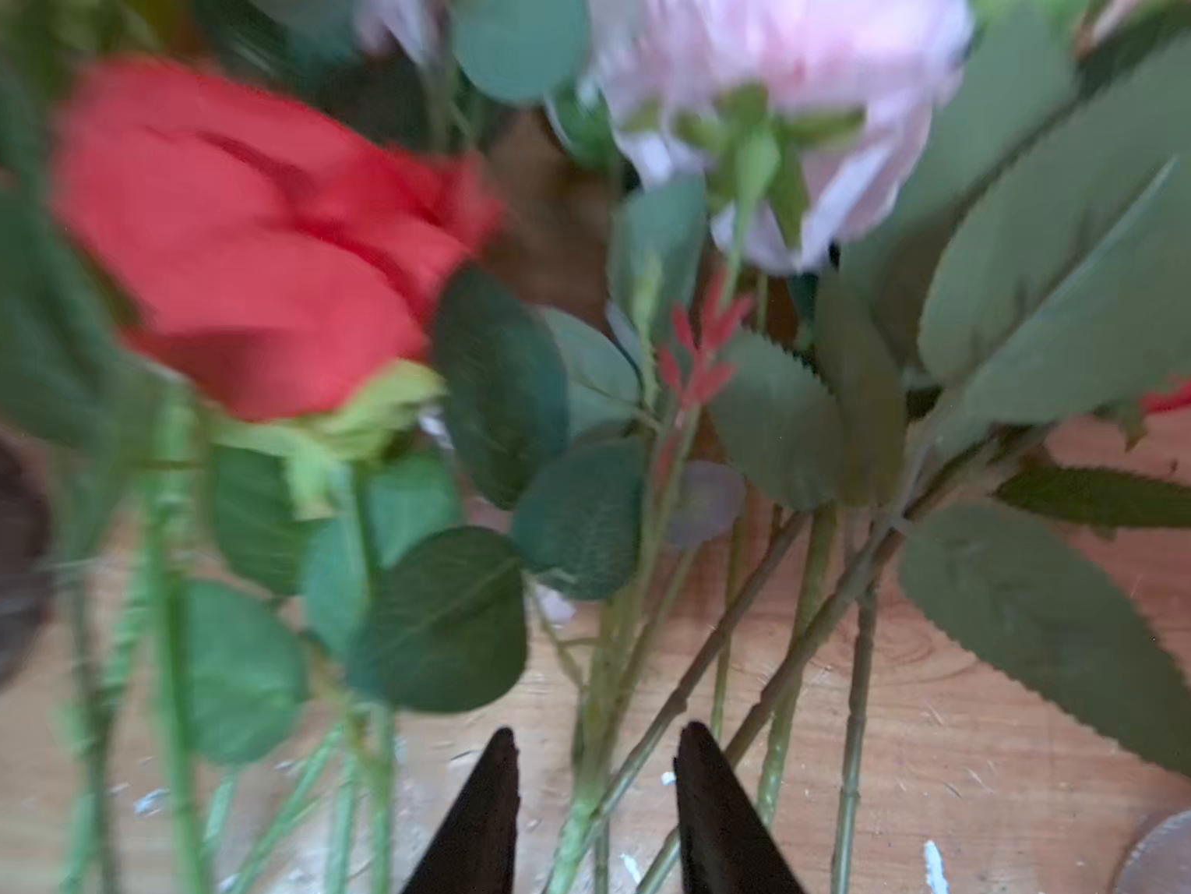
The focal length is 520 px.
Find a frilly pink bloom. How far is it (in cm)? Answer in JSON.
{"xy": [834, 53], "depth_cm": 10.0}
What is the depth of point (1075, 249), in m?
0.096
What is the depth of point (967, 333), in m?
0.107
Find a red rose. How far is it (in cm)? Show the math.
Location: (284, 242)
Opposite edges: (205, 392), (301, 104)
Span in pixels = sqrt((301 - 205)**2 + (392 - 104)**2) = 304 px
Actual span ~ 5.0 cm
Distance from the camera = focal length * actual span / span in pixels = 520 * 5.0 / 304 = 8.6 cm
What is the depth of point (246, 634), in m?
0.116
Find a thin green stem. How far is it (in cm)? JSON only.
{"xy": [850, 796], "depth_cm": 16.2}
